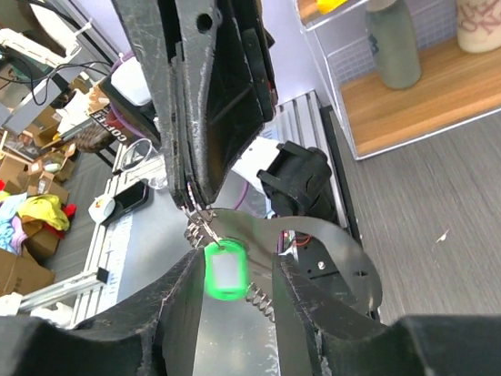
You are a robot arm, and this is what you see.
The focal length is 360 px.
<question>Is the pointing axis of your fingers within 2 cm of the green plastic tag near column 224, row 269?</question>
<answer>Yes</answer>
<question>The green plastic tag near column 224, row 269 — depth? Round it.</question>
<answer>Around 16 cm</answer>
